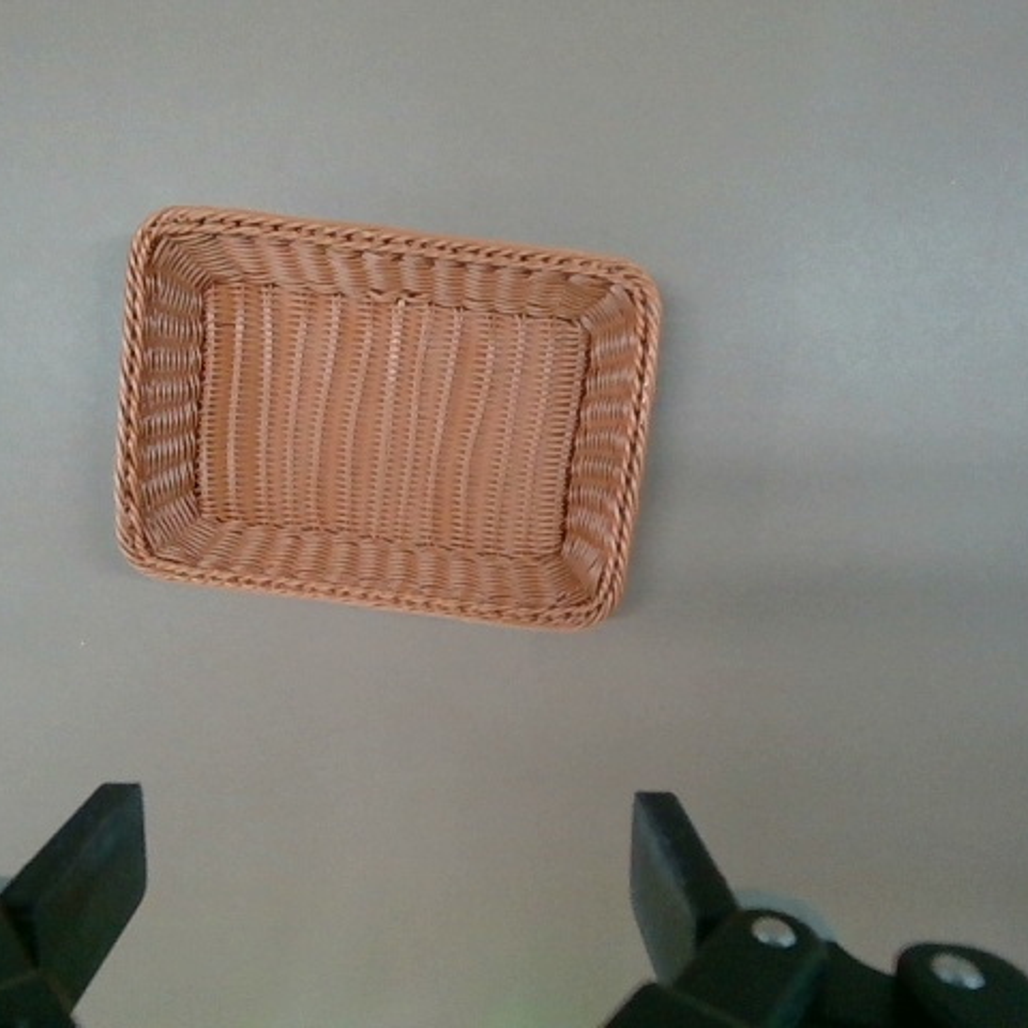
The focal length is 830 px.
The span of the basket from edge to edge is 24.2 centimetres.
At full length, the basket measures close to 34.4 centimetres.
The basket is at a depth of 60.0 centimetres.
